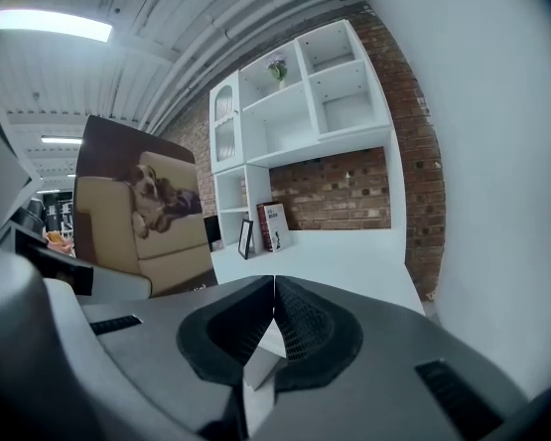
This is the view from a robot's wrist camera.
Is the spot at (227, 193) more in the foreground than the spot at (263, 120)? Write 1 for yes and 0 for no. 0
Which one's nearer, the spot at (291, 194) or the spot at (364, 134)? spot at (364, 134)
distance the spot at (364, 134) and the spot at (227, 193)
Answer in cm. 88.2
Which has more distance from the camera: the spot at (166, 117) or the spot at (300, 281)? spot at (166, 117)
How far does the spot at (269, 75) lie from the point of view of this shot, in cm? 72.1
